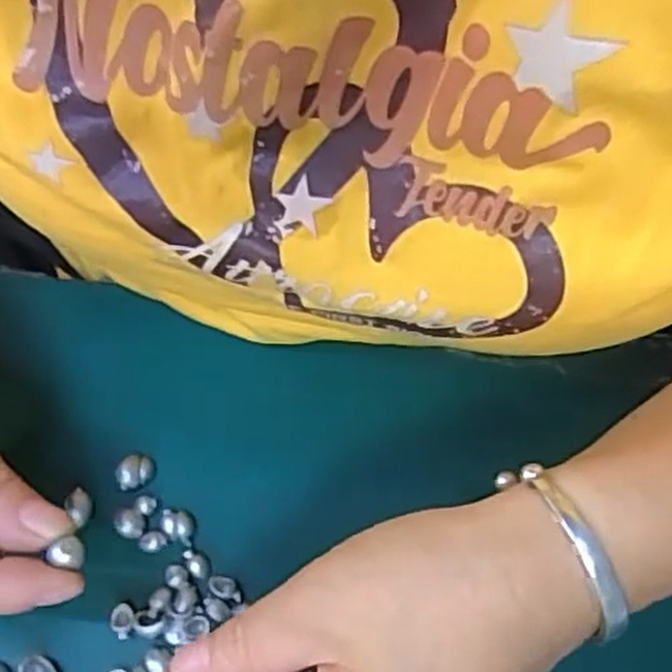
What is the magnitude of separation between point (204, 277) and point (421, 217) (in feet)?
0.230

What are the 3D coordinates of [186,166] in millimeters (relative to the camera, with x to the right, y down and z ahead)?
(-40, -44, 229)

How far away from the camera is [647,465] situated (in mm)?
206

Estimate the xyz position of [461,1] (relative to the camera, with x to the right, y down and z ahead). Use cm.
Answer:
(2.6, -6.9, 18.6)

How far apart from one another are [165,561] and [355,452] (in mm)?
79

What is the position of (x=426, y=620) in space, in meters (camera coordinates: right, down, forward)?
(0.021, 0.067, 0.187)

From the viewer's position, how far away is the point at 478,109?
195 mm

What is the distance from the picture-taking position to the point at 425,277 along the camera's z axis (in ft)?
0.730

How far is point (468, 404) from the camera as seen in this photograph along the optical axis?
30.9 cm

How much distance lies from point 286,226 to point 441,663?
12.0 cm

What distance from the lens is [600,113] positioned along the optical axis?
0.185 meters

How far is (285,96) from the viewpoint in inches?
8.21

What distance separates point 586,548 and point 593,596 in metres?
0.012

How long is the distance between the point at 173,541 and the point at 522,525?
13.0cm

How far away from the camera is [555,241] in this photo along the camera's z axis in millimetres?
207

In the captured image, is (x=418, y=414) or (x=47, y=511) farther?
(x=418, y=414)

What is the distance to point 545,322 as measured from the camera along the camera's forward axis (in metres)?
0.222

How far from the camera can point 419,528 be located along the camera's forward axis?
8.04 inches
